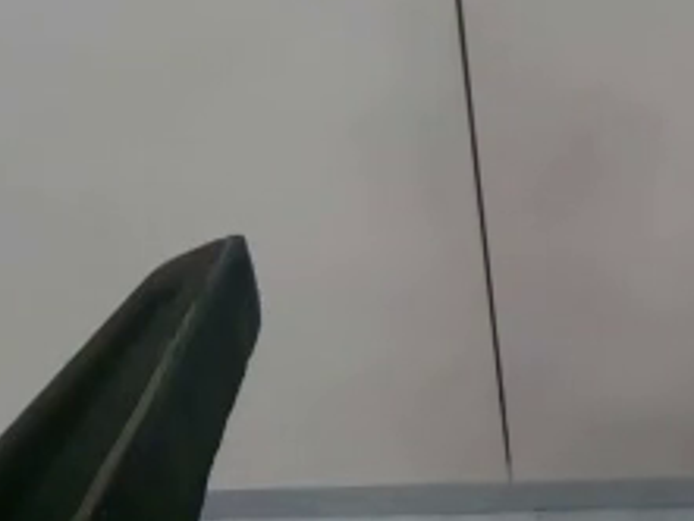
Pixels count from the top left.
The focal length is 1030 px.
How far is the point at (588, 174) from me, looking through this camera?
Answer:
524 millimeters
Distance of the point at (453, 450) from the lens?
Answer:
682 millimeters
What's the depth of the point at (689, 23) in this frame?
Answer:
461 millimeters
